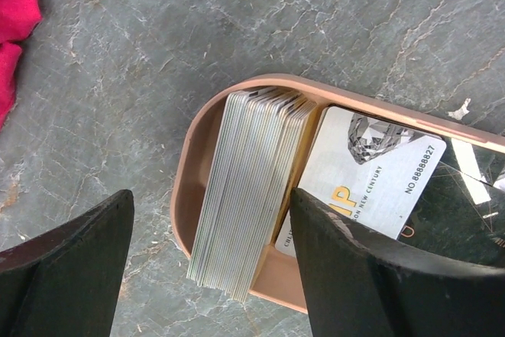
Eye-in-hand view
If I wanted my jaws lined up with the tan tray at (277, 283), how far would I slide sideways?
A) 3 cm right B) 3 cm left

A

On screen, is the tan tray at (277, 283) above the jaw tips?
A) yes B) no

B

